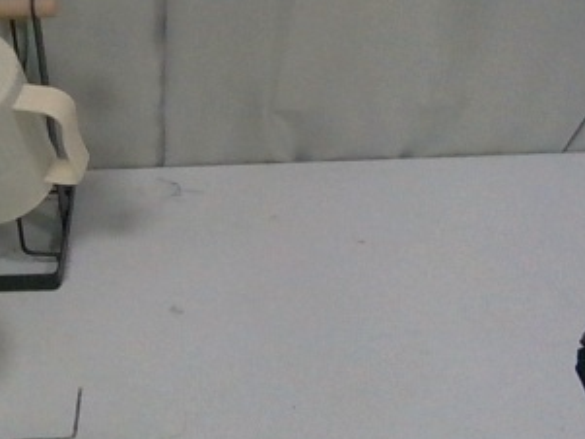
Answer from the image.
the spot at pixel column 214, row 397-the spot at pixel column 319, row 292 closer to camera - the spot at pixel column 214, row 397
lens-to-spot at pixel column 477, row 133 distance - 64.3 cm
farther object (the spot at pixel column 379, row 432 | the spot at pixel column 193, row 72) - the spot at pixel column 193, row 72
